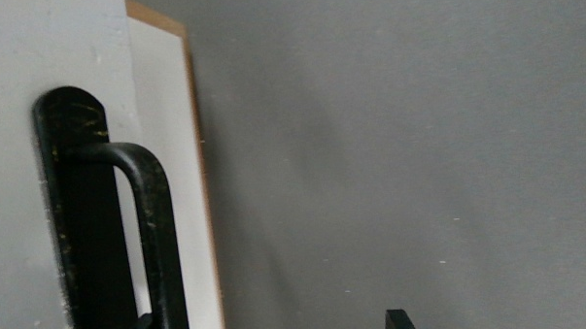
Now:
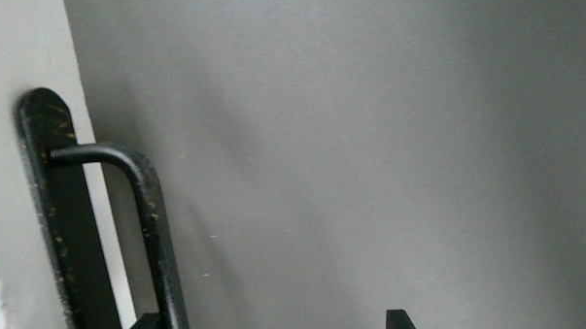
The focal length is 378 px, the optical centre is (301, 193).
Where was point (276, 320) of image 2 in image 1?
[518, 328]
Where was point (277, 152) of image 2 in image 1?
[545, 127]
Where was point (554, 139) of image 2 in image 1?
out of view
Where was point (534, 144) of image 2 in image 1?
out of view
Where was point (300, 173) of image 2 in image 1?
[575, 152]
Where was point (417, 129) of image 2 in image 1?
out of view
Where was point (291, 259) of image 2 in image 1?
[547, 257]
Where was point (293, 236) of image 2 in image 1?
[554, 229]
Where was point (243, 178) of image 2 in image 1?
[497, 156]
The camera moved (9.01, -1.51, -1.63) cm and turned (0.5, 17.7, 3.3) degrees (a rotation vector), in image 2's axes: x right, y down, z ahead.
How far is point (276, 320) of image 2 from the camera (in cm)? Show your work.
Same point in image 1: (518, 328)
Lens distortion: small
Without the rotation = (518, 328) rotated by (-0.5, -17.7, -3.3) degrees = (389, 308)
Shift in x = 389 - 276 = 113 px
Pixels from centre = 389 - 301 = 88 px
Depth = (focal length * move right - pixels from centre * move ahead) / shift = (378 * 9.01 - 88 * (-1.63)) / 113 = (3405.78 - (-143.44)) / 113 = 3549.22 / 113 = 31.4 cm
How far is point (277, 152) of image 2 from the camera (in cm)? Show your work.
Same point in image 1: (545, 127)
Lens distortion: small
Without the rotation = (545, 127) rotated by (-0.5, -17.7, -3.3) degrees = (400, 130)
Shift in x = 400 - 277 = 123 px
Pixels from centre = 400 - 301 = 99 px
Depth = (focal length * move right - pixels from centre * move ahead) / shift = (378 * 9.01 - 99 * (-1.63)) / 123 = (3405.78 - (-161.37)) / 123 = 3567.15 / 123 = 29.0 cm
